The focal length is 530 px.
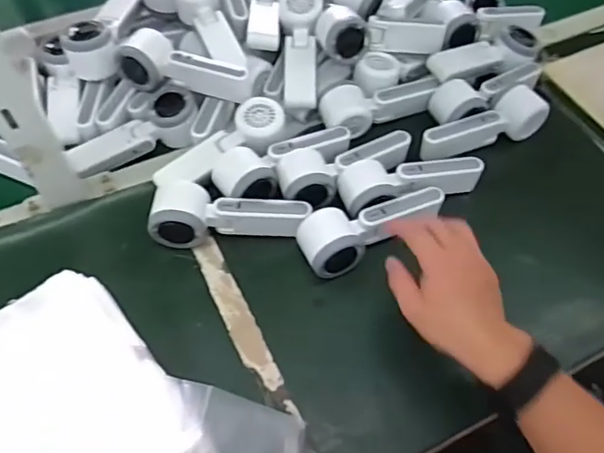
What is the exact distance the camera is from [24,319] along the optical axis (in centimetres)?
50.1

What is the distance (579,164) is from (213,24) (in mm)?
489

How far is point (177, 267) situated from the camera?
57.4 cm

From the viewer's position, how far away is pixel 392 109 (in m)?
0.671

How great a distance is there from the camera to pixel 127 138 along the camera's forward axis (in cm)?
65.2

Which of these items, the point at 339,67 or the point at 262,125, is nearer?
the point at 262,125

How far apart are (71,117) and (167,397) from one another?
41.1 cm

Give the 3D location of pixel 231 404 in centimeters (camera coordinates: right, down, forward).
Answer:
(-6.0, 15.4, 45.8)

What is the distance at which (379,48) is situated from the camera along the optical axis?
0.693m

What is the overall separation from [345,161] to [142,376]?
309 millimetres

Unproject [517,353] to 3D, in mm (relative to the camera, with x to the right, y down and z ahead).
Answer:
(166, 98, 401)

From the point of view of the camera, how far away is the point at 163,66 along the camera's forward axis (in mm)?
655

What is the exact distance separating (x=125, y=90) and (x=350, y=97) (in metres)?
0.283

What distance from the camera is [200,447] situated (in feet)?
1.423

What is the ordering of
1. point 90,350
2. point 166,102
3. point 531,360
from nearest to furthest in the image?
point 531,360 < point 90,350 < point 166,102

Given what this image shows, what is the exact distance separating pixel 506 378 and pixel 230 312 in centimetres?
27.2

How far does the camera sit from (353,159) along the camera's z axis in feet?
1.981

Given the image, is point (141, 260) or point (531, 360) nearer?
point (531, 360)

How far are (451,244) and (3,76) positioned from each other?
1.360ft

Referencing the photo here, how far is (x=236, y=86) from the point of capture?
65.4 centimetres

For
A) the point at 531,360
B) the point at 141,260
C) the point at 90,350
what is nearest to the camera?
the point at 531,360

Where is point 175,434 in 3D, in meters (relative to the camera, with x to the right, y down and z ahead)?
(-0.102, 0.171, 0.437)

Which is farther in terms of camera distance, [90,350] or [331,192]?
[331,192]
